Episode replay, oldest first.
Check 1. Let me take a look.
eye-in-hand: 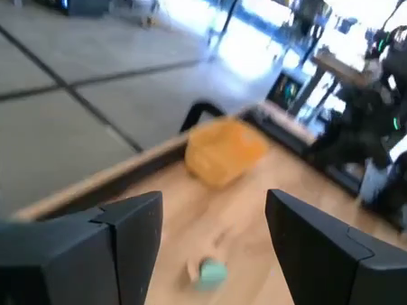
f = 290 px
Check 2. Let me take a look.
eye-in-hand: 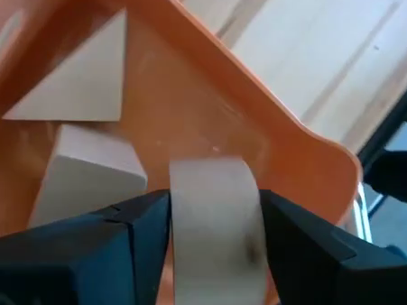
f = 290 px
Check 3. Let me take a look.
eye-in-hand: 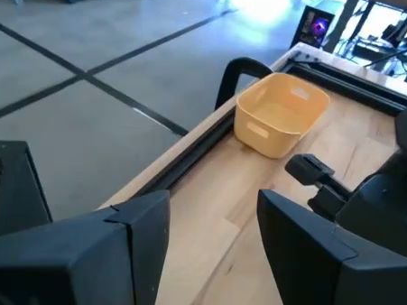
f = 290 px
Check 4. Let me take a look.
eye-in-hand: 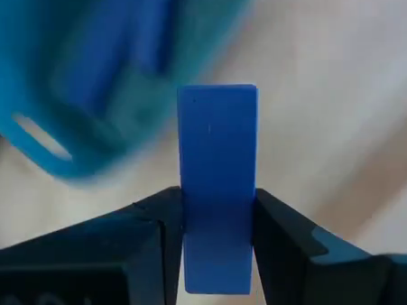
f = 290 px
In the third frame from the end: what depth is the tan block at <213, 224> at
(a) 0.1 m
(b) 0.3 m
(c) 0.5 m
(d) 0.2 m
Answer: (a)
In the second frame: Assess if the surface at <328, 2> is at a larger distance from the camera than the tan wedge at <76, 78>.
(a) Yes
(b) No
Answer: (a)
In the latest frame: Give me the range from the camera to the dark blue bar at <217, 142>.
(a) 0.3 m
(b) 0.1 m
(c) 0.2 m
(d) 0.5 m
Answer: (b)
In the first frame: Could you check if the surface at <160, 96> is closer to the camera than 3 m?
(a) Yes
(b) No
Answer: (a)
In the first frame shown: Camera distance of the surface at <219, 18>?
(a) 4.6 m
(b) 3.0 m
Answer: (a)
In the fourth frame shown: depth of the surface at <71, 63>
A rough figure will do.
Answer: 0.2 m
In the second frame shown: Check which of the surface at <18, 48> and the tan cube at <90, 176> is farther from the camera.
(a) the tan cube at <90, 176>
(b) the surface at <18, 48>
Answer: (b)
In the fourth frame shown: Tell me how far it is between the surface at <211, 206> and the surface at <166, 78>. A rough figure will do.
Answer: 0.1 m
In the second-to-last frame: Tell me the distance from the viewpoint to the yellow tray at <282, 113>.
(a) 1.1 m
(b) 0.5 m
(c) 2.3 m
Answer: (b)
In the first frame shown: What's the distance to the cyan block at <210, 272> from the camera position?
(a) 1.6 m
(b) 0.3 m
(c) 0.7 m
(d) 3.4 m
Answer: (b)
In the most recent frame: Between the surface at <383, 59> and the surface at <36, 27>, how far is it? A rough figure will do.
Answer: 0.2 m
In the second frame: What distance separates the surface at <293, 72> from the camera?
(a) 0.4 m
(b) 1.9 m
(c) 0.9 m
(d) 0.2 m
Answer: (d)
